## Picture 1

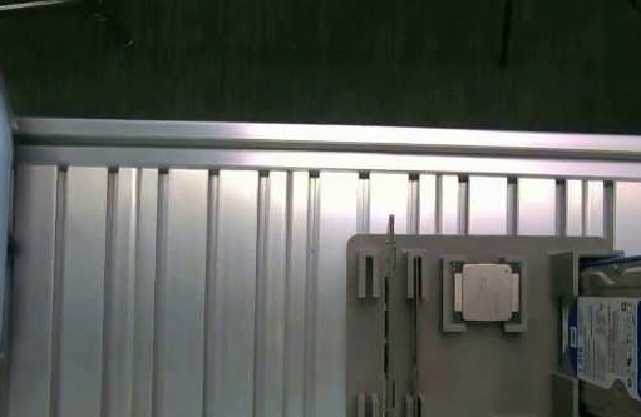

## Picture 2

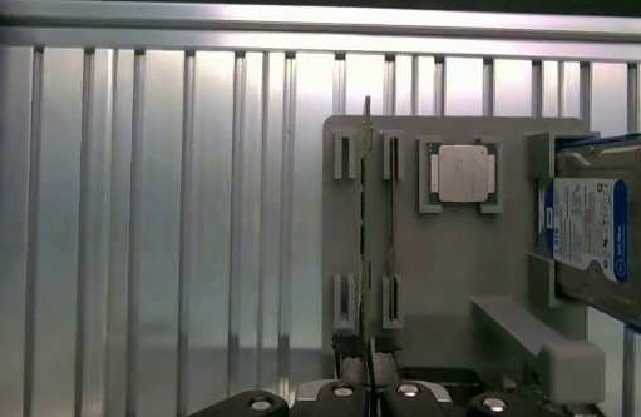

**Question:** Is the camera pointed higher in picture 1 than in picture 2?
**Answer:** yes

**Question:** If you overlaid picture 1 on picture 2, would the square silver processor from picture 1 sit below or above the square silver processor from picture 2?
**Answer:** below

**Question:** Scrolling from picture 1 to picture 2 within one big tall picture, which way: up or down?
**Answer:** down

